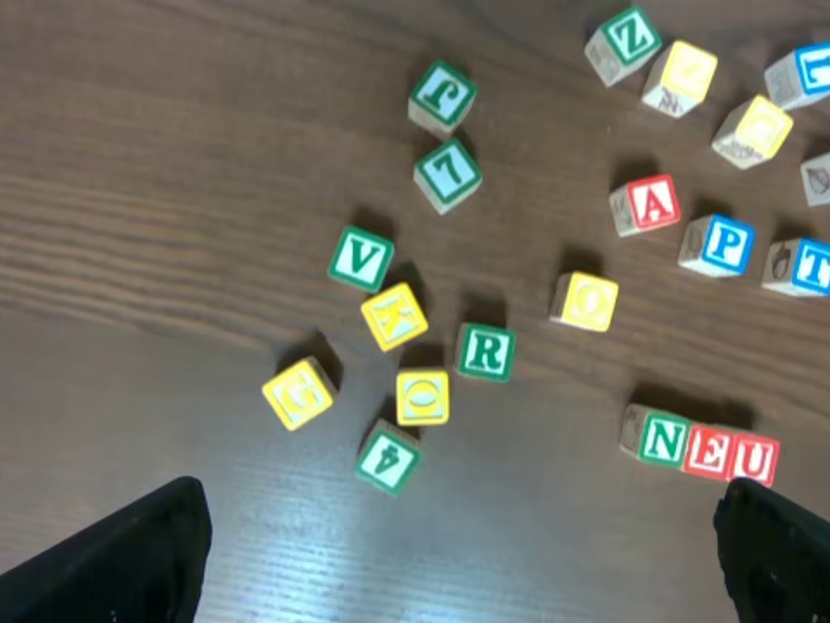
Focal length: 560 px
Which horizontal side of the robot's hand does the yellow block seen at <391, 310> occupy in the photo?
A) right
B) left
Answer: B) left
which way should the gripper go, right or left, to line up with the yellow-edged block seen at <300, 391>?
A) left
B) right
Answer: A) left
